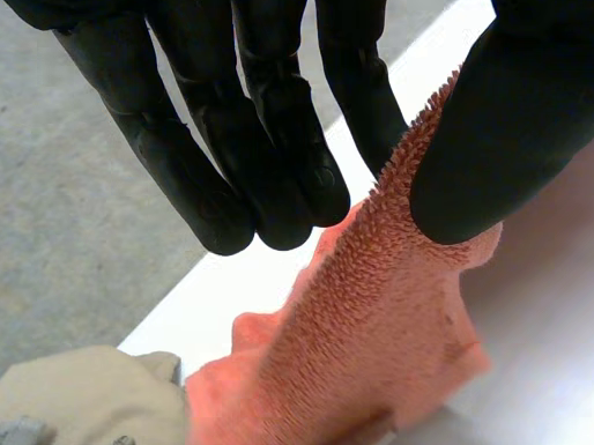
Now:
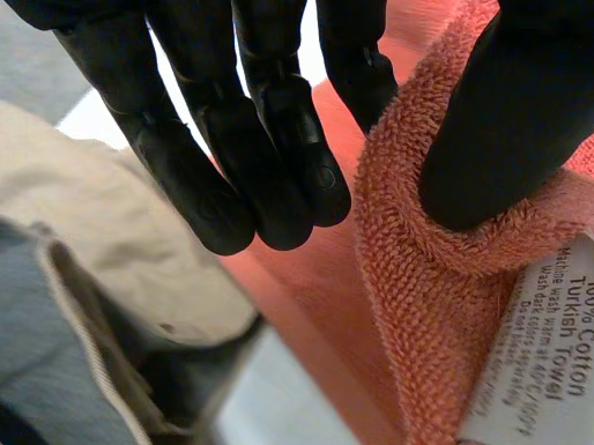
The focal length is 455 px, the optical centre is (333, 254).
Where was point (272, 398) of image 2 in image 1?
out of view
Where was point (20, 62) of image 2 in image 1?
[107, 282]
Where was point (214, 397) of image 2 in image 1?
out of view
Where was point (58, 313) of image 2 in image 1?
out of view
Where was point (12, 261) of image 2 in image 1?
out of view
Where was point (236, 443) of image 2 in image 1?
out of view
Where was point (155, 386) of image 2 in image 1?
out of view
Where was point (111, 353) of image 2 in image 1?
out of view
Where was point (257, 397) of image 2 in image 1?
out of view
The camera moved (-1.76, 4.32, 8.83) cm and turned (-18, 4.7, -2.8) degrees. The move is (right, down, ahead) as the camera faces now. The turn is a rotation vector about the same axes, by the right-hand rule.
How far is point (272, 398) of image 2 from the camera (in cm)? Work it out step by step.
Match in image 1: out of view, so can't triangulate
Depth by eye ≈ 21.3 cm
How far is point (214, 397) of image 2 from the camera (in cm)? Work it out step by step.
Match in image 1: out of view, so can't triangulate
Depth by eye ≈ 21.8 cm
